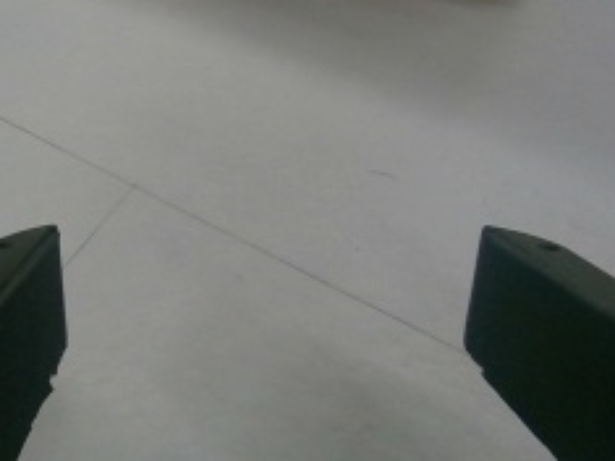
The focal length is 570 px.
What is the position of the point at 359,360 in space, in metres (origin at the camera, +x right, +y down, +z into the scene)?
(0.012, 0.030, 0.134)

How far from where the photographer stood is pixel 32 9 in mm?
188

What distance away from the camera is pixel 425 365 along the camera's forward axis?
13.6 centimetres

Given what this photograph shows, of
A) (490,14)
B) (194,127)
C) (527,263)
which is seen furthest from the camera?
(490,14)

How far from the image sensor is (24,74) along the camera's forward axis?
0.170 m

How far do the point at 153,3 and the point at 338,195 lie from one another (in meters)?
0.101

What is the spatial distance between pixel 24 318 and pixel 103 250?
68mm

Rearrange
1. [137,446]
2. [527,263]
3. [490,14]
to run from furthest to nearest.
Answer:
[490,14] → [137,446] → [527,263]

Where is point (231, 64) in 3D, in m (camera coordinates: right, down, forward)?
(-0.025, -0.054, 0.184)

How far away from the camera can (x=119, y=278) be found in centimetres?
13.6

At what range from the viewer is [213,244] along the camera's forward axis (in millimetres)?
146

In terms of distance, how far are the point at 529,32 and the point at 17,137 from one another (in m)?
0.174

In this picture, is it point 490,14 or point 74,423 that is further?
point 490,14

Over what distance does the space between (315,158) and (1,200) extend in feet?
0.291

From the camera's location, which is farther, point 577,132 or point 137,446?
point 577,132

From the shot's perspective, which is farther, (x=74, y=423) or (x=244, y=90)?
(x=244, y=90)

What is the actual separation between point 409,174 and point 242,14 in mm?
84

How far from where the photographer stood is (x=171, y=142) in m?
0.162

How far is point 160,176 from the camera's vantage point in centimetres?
15.5

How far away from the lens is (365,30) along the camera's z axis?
0.201 metres

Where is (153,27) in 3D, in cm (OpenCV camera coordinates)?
(-5.3, -7.0, 19.0)

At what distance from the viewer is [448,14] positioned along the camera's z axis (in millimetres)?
212

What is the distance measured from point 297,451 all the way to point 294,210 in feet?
0.204
